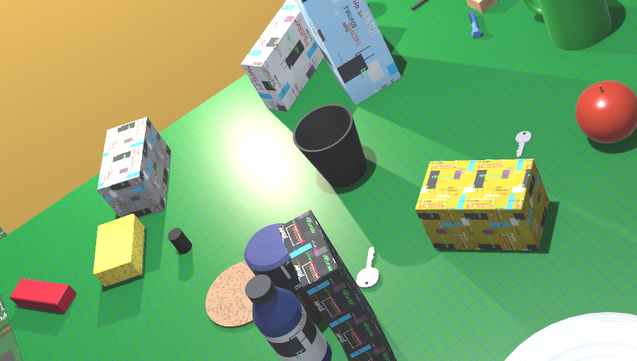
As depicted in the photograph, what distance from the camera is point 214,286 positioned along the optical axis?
1.34 meters

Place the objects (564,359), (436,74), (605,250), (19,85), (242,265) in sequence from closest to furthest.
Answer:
(564,359) < (605,250) < (242,265) < (436,74) < (19,85)

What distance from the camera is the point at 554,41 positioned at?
1.39 meters

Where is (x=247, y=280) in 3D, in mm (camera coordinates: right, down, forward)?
(-88, 124, 1329)

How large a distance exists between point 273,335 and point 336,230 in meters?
0.23

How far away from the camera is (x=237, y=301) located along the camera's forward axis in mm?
1311

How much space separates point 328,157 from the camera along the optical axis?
1.32 meters

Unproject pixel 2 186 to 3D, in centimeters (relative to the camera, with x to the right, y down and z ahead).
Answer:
(-53.0, 0.9, 179.1)

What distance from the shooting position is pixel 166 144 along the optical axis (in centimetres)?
155.5

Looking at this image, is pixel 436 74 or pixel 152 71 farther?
pixel 152 71

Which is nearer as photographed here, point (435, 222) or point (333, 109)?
point (435, 222)

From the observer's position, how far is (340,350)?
3.959 feet

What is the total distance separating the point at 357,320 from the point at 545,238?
0.827ft

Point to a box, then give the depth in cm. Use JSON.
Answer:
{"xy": [134, 169], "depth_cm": 144.7}

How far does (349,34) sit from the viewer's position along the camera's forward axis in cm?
139.9

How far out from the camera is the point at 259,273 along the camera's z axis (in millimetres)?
1174

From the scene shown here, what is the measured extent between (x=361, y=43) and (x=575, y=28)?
0.28 meters

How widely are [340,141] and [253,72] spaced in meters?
0.23
